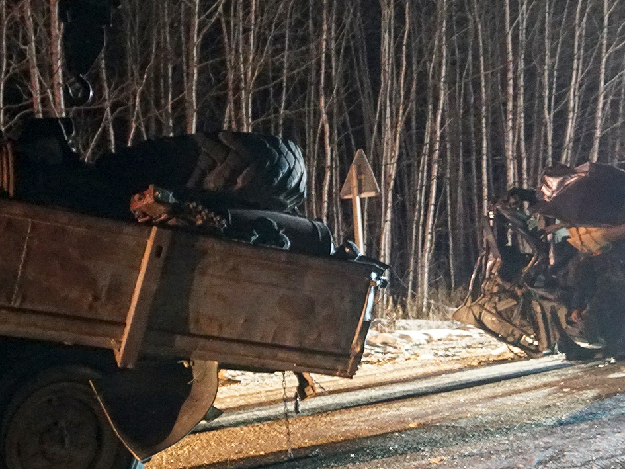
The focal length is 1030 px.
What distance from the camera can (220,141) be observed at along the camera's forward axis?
6475mm

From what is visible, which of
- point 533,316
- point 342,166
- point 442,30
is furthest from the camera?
point 342,166

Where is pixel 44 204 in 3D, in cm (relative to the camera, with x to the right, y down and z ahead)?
(-133, -15, 516)

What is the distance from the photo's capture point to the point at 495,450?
691 cm

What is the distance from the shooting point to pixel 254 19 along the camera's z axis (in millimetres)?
18656

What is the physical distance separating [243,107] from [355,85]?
920 centimetres

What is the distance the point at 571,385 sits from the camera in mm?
9860

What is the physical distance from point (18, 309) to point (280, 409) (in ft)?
13.3

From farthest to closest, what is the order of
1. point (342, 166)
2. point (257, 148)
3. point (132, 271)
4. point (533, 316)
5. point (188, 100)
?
point (342, 166) > point (188, 100) > point (533, 316) > point (257, 148) > point (132, 271)

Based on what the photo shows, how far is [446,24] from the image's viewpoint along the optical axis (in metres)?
22.3

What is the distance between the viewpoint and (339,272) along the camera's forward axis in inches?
230

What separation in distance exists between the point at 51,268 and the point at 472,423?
13.1ft

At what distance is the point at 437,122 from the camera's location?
21732 mm

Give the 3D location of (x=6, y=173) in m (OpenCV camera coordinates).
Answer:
(-1.54, -0.31, 5.26)

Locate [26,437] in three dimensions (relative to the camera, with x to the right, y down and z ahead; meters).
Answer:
(-1.48, 1.05, 5.42)

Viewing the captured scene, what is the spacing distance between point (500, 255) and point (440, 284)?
12158 mm

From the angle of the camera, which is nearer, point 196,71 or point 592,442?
point 592,442

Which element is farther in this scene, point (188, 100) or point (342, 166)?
point (342, 166)

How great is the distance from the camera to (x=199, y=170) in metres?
6.35

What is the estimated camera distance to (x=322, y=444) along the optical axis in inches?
288

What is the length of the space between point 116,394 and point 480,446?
2.72 metres

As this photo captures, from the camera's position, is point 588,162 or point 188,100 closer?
point 588,162

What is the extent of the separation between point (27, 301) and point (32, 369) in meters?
0.42
